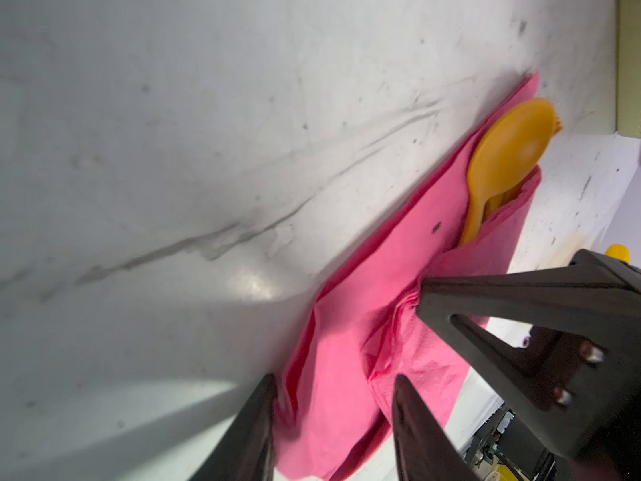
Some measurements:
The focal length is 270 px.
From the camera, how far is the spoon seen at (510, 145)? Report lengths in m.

0.113 m

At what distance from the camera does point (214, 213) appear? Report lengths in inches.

2.7 in

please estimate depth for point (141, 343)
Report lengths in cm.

7.0 cm

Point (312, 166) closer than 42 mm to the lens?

no

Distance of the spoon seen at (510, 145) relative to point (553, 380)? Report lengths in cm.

9.6 cm

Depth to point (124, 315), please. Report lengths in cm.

6.5 cm

